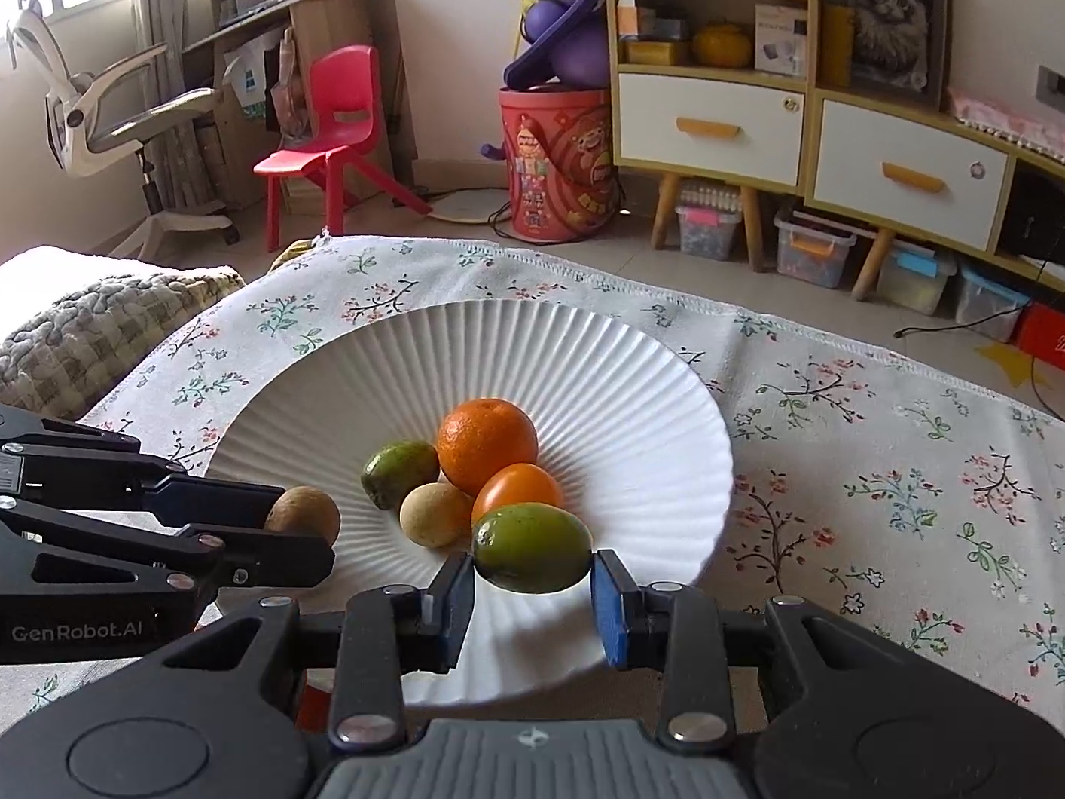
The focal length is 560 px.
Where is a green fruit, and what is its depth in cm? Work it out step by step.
Position in the image: (533, 549)
Opposite edges: (473, 548), (591, 548)
Size in pixels = 591 - 473 = 118 px
Real size ≈ 3.0 cm
Distance = focal length * real size / size in pixels = 560 * 3.0 / 118 = 14.2 cm
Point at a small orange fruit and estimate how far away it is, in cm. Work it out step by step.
Position in the image: (483, 436)
Opposite edges: (440, 465), (527, 416)
Size in pixels = sqrt((527 - 440)^2 + (465 - 416)^2) = 100 px
Real size ≈ 3.9 cm
Distance = focal length * real size / size in pixels = 560 * 3.9 / 100 = 21.8 cm
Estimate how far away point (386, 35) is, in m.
1.344
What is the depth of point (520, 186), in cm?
117.1
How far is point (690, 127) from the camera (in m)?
0.909
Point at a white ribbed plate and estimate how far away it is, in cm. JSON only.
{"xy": [633, 436], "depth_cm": 22.7}
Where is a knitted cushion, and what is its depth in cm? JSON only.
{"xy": [56, 365], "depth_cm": 32.0}
